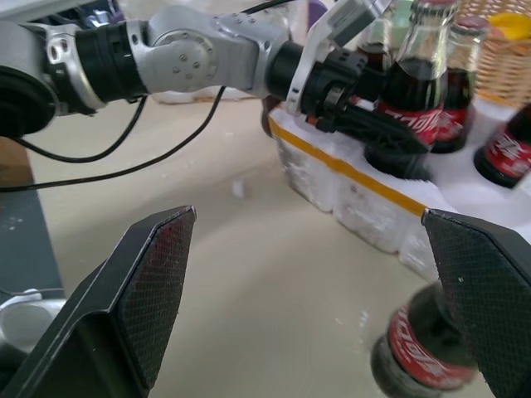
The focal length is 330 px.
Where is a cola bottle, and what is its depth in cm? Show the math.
Pixel: (469, 31)
Edge pixels: (444, 153), (471, 17)
Apparent size = √((471 − 444)² + (153 − 17)²) = 139 px
True size ≈ 11.7 cm
Distance = focal length × true size / apparent size = 330 × 11.7 / 139 = 27.8 cm
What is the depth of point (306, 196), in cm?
37.6
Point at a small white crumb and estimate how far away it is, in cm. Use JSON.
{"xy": [238, 184], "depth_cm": 42.2}
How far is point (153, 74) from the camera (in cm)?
24.7
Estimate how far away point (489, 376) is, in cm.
6.9
